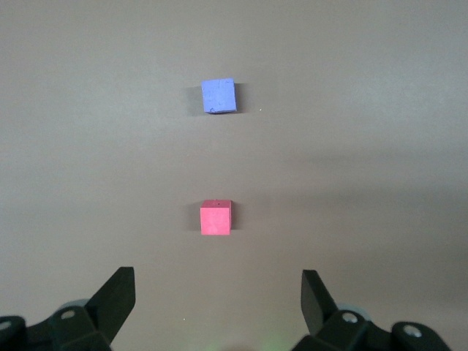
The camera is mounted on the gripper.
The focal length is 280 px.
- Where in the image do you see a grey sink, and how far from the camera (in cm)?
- I can't answer that: there isn't a grey sink in the photo.
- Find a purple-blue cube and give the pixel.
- [219, 95]
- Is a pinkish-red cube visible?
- Yes.
